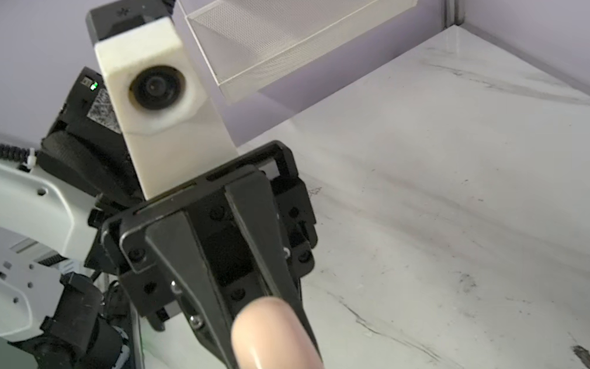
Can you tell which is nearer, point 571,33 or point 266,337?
point 266,337

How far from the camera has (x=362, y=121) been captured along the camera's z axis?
67.3 centimetres

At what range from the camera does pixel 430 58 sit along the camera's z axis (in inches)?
28.48

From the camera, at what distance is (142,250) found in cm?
17.9

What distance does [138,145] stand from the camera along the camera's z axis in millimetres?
168

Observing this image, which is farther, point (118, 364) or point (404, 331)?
point (118, 364)

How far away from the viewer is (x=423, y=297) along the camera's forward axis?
0.46m

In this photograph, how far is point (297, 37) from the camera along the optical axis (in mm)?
658

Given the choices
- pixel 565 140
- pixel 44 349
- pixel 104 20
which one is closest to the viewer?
pixel 104 20

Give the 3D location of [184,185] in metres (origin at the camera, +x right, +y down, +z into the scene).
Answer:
(-0.056, 0.000, 0.197)

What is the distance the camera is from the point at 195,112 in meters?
0.16

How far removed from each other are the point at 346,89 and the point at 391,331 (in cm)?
43.5

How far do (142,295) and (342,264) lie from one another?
35.4cm

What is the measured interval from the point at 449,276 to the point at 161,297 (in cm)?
37.1

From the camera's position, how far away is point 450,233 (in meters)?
0.50

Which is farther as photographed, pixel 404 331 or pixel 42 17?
pixel 42 17

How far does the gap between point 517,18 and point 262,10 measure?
42.7 cm

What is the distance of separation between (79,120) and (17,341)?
11.84 inches

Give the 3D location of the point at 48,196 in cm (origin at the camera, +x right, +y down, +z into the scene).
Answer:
(-17.5, 0.8, 27.3)

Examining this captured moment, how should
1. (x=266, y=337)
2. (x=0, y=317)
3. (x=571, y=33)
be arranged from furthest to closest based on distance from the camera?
1. (x=571, y=33)
2. (x=0, y=317)
3. (x=266, y=337)

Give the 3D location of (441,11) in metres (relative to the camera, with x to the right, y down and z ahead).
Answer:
(0.292, -0.321, 0.786)

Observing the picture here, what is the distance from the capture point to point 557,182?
1.646 feet

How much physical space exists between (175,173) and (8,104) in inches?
20.89
